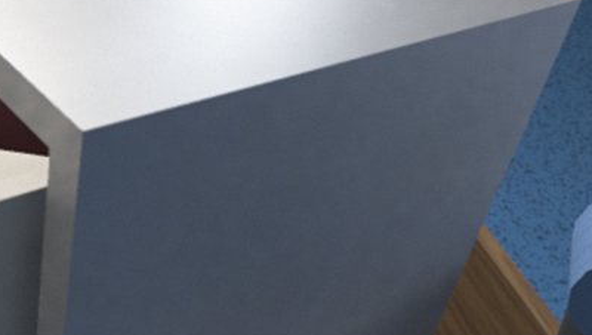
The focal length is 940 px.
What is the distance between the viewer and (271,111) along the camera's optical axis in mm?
281

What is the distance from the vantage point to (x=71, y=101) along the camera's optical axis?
241 mm

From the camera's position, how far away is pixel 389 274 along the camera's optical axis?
405mm

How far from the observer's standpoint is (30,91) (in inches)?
9.72

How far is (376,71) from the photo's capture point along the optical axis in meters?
0.309

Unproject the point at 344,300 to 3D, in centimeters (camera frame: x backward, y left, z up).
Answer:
(-38.8, -2.0, -5.5)

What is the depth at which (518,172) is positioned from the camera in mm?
2786

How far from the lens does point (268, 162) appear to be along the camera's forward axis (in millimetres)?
295

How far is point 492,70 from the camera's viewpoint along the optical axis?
36.4 cm

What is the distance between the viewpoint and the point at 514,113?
399mm
